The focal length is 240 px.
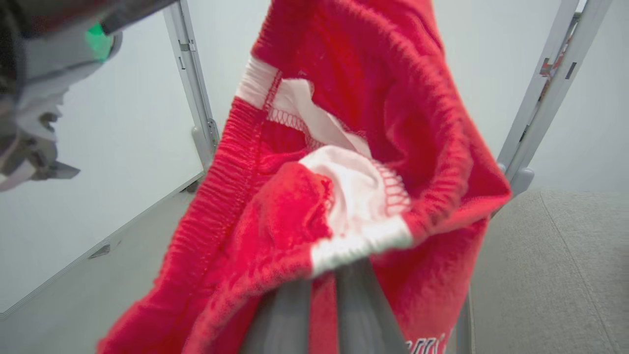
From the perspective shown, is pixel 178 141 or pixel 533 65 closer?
pixel 533 65

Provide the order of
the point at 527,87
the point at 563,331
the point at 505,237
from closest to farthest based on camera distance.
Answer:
the point at 563,331
the point at 505,237
the point at 527,87

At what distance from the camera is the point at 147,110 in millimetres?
655

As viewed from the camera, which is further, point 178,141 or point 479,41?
point 178,141

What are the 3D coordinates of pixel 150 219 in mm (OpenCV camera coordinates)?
(-552, 143, 811)

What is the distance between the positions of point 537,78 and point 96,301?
116.1cm

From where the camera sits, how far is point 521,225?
1.188ft

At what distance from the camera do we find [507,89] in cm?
54.2

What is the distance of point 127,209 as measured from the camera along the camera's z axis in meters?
0.657

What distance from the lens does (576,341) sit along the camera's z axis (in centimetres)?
21.2

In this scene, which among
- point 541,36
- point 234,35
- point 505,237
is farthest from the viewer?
point 234,35

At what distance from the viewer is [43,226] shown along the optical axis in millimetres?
495

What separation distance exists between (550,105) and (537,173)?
17.6 cm

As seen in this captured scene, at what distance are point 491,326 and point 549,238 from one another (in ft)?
0.483

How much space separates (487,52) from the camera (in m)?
0.523

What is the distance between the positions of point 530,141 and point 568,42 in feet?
0.728

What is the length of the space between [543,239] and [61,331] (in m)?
0.944

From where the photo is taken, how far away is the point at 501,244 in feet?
1.260

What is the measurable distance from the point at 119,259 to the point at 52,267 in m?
0.161

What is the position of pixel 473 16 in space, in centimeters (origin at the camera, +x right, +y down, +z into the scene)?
(34.6, -34.6, 50.0)

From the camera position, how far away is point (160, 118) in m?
0.694

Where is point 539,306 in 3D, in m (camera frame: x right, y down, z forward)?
(0.260, 0.148, 0.263)

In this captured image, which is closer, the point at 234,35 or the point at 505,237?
the point at 505,237
